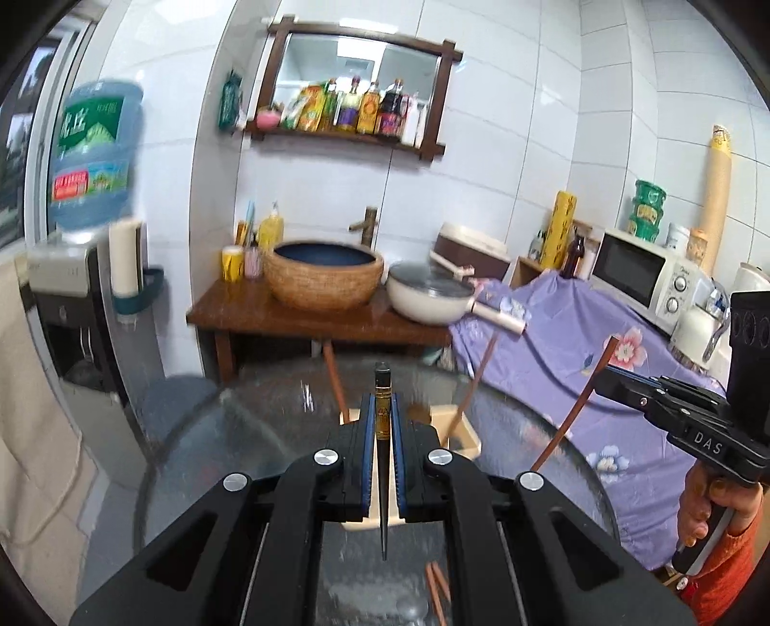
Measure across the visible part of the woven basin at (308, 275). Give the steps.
Physical size ≈ 34.6 cm
Edge pixels: (264, 270), (378, 282)
Size in pixels = √((378 − 264)² + (282 − 270)²) = 115 px
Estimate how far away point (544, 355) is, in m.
0.815
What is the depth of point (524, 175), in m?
1.123
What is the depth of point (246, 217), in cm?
99.8
